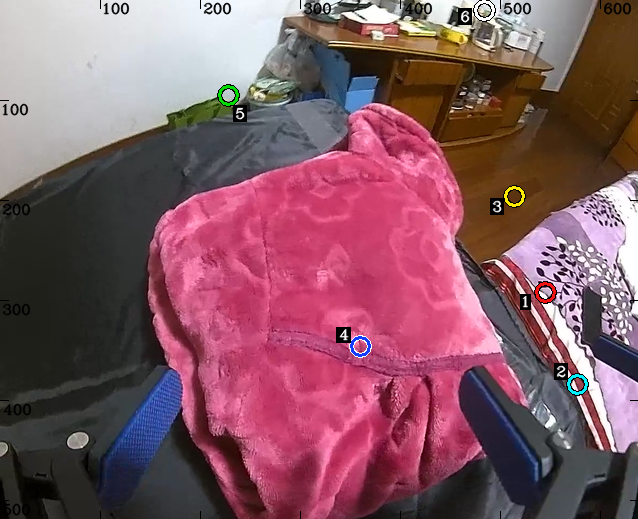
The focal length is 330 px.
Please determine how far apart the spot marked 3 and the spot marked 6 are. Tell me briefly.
My estimate is 1.34 meters.
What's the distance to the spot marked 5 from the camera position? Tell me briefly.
It's roughly 1.58 meters from the lens.
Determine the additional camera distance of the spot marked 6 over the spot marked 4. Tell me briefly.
Roughly 1.37 meters farther from the camera.
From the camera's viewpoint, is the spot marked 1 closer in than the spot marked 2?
no
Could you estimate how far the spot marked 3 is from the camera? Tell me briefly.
1.67 meters from the camera.
